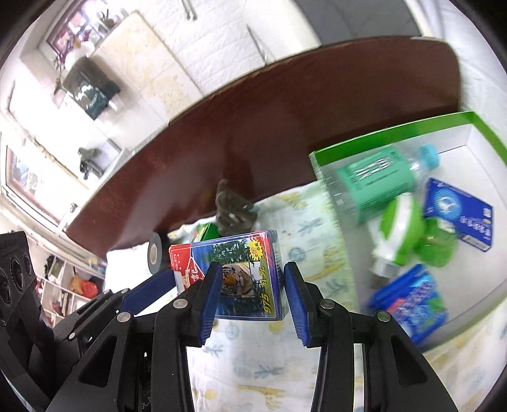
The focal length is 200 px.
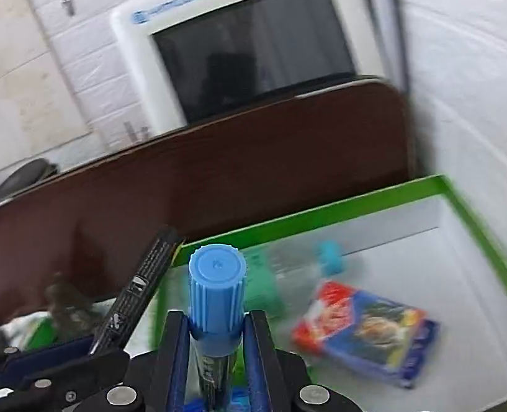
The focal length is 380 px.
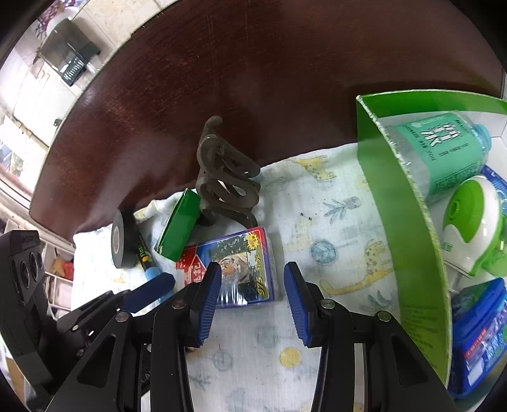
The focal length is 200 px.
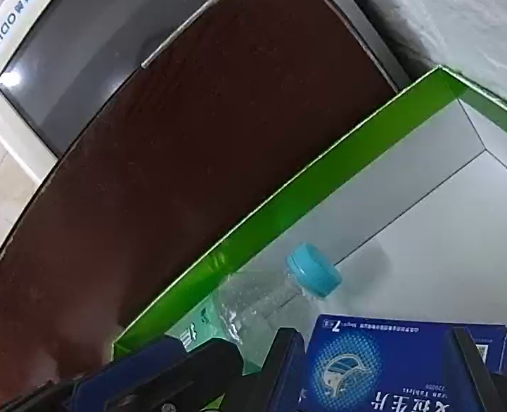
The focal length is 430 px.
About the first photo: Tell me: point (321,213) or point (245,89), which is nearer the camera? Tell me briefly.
It looks like point (245,89) is nearer.
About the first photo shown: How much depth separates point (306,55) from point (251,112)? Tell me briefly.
Roughly 47mm farther from the camera.
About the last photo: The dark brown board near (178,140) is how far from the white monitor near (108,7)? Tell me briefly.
Roughly 98mm in a straight line.
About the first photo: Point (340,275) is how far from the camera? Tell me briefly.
180mm.
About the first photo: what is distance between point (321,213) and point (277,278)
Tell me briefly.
Around 145mm.
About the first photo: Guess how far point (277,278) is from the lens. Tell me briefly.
That's 103mm.
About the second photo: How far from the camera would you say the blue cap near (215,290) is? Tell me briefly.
It's about 97mm away.
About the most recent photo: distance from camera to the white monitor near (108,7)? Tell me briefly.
Approximately 231mm.
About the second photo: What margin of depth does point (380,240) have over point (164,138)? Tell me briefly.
Looks like 68mm.
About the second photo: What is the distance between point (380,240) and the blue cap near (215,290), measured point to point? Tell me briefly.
Around 292mm.
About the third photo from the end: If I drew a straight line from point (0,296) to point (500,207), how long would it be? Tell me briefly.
It comes to 499mm.
